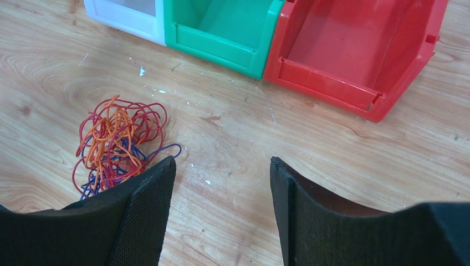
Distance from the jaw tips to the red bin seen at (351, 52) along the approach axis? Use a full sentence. Counting only the direction the gripper points, the red bin seen at (351, 52) is ahead of the jaw tips by 16.0 centimeters.
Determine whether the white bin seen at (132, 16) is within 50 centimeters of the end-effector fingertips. Yep
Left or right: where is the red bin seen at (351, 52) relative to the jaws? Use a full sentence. From the hand's current position, the red bin seen at (351, 52) is to the right.
